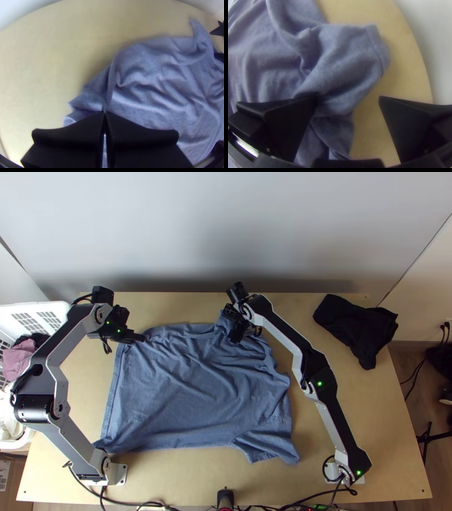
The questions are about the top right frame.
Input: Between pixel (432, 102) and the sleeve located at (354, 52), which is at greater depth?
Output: pixel (432, 102)
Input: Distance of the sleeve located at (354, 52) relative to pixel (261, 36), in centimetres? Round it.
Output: around 11cm
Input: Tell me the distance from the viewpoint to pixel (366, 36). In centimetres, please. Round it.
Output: around 10cm
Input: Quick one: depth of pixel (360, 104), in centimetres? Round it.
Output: around 12cm
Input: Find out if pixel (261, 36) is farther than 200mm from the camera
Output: no
